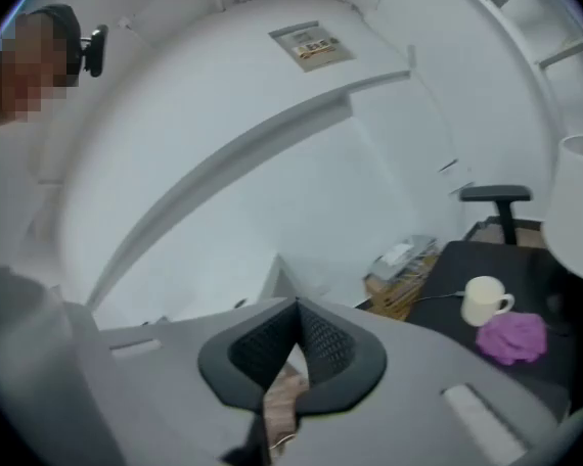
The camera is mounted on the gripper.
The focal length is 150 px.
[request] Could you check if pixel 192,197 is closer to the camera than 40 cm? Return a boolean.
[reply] false
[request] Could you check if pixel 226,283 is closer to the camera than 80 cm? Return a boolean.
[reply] false
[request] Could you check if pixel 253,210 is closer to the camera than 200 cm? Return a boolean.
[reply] true
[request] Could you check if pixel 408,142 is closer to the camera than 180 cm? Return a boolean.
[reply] true
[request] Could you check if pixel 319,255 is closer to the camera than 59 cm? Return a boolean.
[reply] false
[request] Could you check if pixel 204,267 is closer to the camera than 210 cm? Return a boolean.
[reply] true
